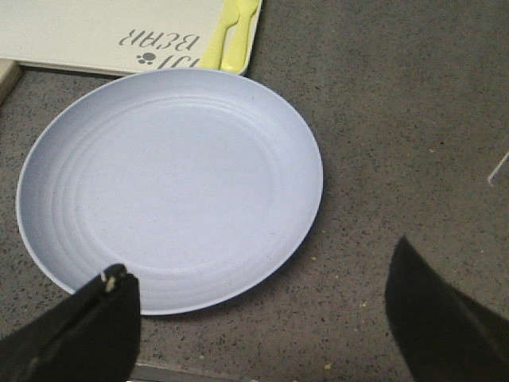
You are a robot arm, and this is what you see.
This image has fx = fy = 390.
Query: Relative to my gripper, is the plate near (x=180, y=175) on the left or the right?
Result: Left.
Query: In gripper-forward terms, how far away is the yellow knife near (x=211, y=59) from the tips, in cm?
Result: Approx. 32.8 cm.
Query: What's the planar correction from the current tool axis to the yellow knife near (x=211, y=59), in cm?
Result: Left by 4.8 cm / up by 4.7 cm.
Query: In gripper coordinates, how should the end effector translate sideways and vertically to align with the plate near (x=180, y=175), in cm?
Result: Left by 6.4 cm / down by 4.0 cm.
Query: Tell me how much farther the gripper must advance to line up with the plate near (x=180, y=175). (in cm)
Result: Approx. 21.2 cm.
